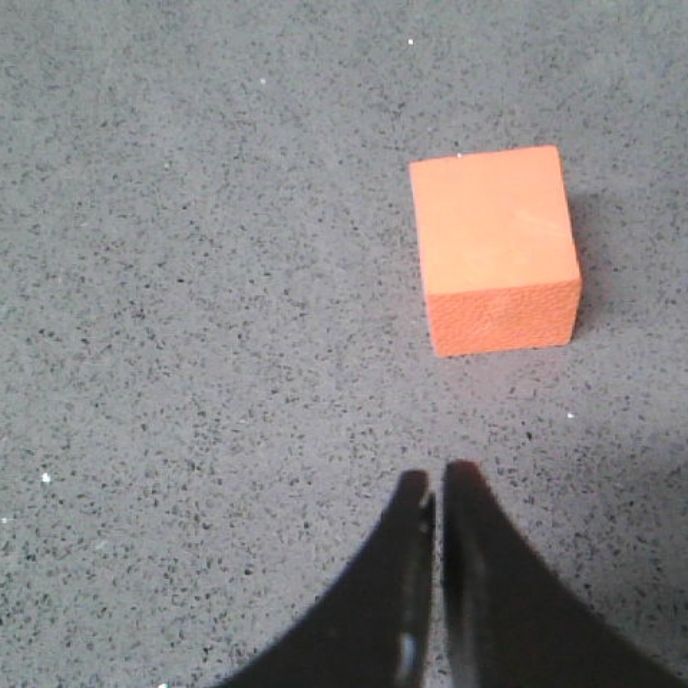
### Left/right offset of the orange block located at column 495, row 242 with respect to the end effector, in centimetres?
right by 1.8 cm

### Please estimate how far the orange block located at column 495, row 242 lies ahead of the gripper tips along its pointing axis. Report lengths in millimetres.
161 mm

